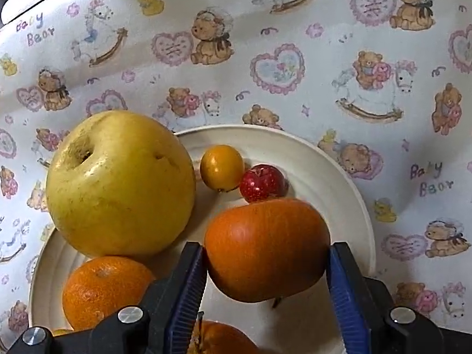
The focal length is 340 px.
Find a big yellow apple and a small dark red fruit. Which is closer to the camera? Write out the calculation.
Big yellow apple: at (121, 182), depth ≈ 14.5 cm
Small dark red fruit: at (261, 182), depth ≈ 18.8 cm
Compare the depths: 14.5 < 18.8
Closer: big yellow apple
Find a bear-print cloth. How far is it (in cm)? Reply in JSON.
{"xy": [393, 39], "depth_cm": 18.7}
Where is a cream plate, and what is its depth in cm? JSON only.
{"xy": [298, 334], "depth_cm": 13.7}
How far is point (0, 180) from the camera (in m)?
0.269
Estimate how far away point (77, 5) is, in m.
0.182
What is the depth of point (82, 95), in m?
0.225
